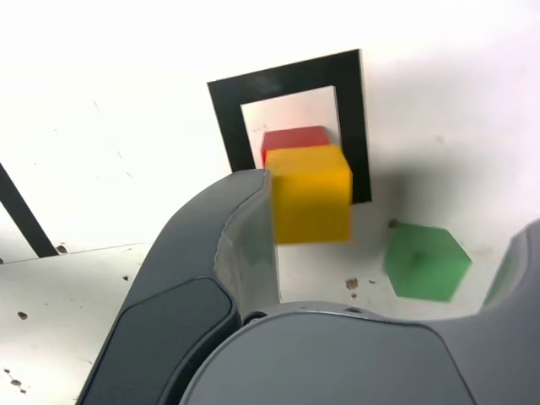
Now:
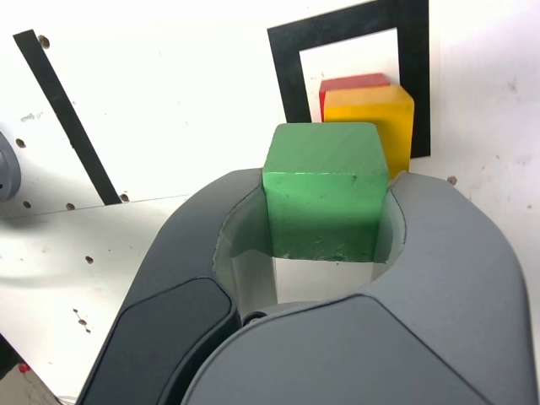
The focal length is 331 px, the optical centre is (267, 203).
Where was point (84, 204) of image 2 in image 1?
[14, 258]
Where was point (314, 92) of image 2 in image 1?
[257, 143]
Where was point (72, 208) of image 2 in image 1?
[1, 263]
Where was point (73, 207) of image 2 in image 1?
[2, 262]
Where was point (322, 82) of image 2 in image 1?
[265, 133]
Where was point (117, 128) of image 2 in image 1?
[50, 179]
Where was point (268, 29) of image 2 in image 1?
[209, 83]
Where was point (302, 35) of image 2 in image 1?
[243, 89]
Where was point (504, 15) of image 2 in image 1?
[428, 78]
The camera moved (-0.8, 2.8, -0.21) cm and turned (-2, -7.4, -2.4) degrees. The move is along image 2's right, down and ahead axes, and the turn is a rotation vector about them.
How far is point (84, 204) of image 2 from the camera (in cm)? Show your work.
Same point in image 1: (14, 258)
Lens distortion: small
Without the rotation = (14, 258) rotated by (2, 7.4, 2.4) degrees = (75, 233)
Parallax in y = 233 - 204 = 29 px
Pixels from centre = 233 - 203 = 30 px
Depth = (focal length * move down - pixels from centre * move ahead) / parallax = (331 * 2.8 - 30 * (-0.21)) / 29 = (926.8 - (-6.3)) / 29 = 933.1 / 29 = 32.2 cm
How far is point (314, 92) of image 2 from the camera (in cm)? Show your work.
Same point in image 1: (257, 143)
Lens distortion: small
Without the rotation = (257, 143) rotated by (2, 7.4, 2.4) degrees = (303, 131)
Parallax in y = 131 - 92 = 39 px
Pixels from centre = 131 - 203 = -72 px
Depth = (focal length * move down - pixels from centre * move ahead) / parallax = (331 * 2.8 - (-72) * (-0.21)) / 39 = (926.8 - 15.12) / 39 = 911.68 / 39 = 23.4 cm
